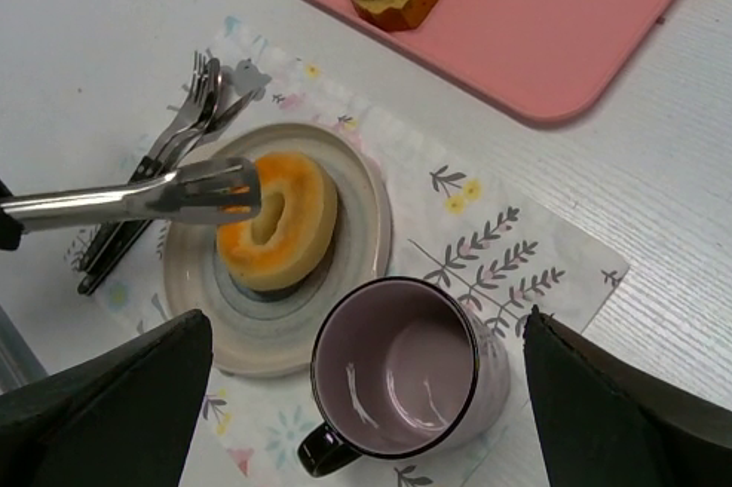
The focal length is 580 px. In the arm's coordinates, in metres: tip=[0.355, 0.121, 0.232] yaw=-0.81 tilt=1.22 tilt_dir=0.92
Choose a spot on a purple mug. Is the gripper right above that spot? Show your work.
Purple mug: at (400, 371)
Going straight down, the gripper lands at: (523, 393)
Offset right in the image ≈ -0.075 m
Offset up in the image ≈ 0.014 m
Image right, in the arm's axes = (cos(yaw), sin(yaw)) = (cos(-0.81), sin(-0.81)) = (0.689, -0.724)
Image up, in the arm's axes = (-sin(yaw), cos(yaw)) = (0.724, 0.689)
Move = offset right × image right + offset up × image up = -0.075 × (0.689, -0.724) + 0.014 × (0.724, 0.689) = (-0.042, 0.064) m
Goal = tip + move = (0.355, 0.121) + (-0.042, 0.064) = (0.313, 0.185) m
Distance to move = √((-0.042)² + 0.064²) = 0.077 m
Lined up (within 0.02 m)? 0.077 ≥ 0.02, so no
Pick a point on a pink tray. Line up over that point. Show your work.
Pink tray: at (541, 30)
Going straight down, the gripper lands at: (523, 393)
Offset right in the image ≈ 0.027 m
Offset up in the image ≈ 0.238 m
Image right, in the arm's axes = (cos(yaw), sin(yaw)) = (cos(-0.81), sin(-0.81)) = (0.689, -0.724)
Image up, in the arm's axes = (-sin(yaw), cos(yaw)) = (0.724, 0.689)
Move = offset right × image right + offset up × image up = 0.027 × (0.689, -0.724) + 0.238 × (0.724, 0.689) = (0.191, 0.144) m
Goal = tip + move = (0.355, 0.121) + (0.191, 0.144) = (0.546, 0.265) m
Distance to move = √(0.191² + 0.144²) = 0.239 m
Already lined up (within 0.02 m)? 0.239 ≥ 0.02, so no
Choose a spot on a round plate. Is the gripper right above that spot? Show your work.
Round plate: at (363, 216)
Going straight down, the gripper lands at: (523, 393)
Offset right in the image ≈ -0.102 m
Offset up in the image ≈ 0.121 m
Image right, in the arm's axes = (cos(yaw), sin(yaw)) = (cos(-0.81), sin(-0.81)) = (0.689, -0.724)
Image up, in the arm's axes = (-sin(yaw), cos(yaw)) = (0.724, 0.689)
Move = offset right × image right + offset up × image up = -0.102 × (0.689, -0.724) + 0.121 × (0.724, 0.689) = (0.017, 0.157) m
Goal = tip + move = (0.355, 0.121) + (0.017, 0.157) = (0.372, 0.278) m
Distance to move = √(0.017² + 0.157²) = 0.158 m
Lined up (within 0.02 m)? 0.158 ≥ 0.02, so no
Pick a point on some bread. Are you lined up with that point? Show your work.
Bread: at (278, 220)
Going straight down, the gripper lands at: (523, 393)
Offset right in the image ≈ -0.151 m
Offset up in the image ≈ 0.114 m
Image right, in the arm's axes = (cos(yaw), sin(yaw)) = (cos(-0.81), sin(-0.81)) = (0.689, -0.724)
Image up, in the arm's axes = (-sin(yaw), cos(yaw)) = (0.724, 0.689)
Move = offset right × image right + offset up × image up = -0.151 × (0.689, -0.724) + 0.114 × (0.724, 0.689) = (-0.022, 0.188) m
Goal = tip + move = (0.355, 0.121) + (-0.022, 0.188) = (0.333, 0.309) m
Distance to move = √((-0.022)² + 0.188²) = 0.189 m
Lined up (within 0.02 m)? 0.189 ≥ 0.02, so no
